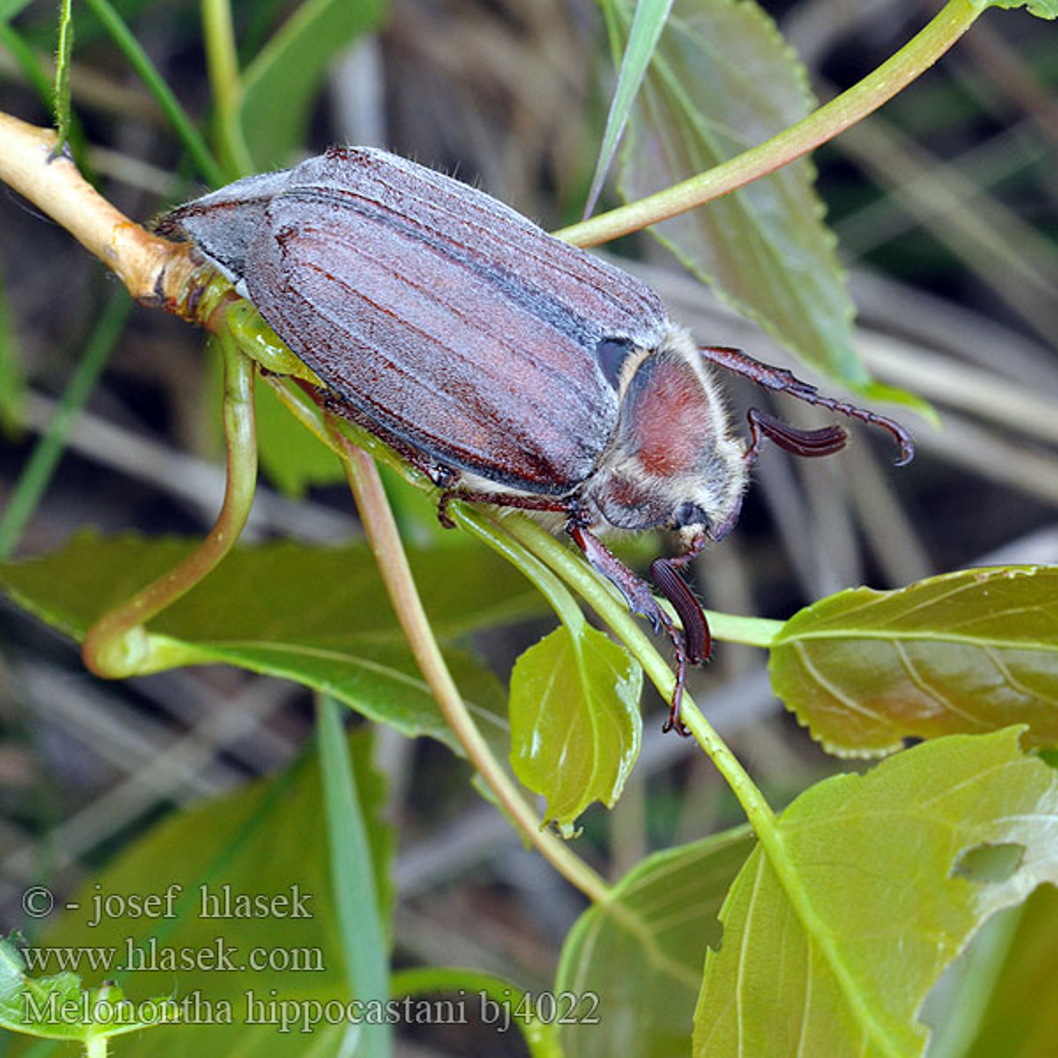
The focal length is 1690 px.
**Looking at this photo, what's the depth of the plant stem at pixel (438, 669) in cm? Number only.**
6.6

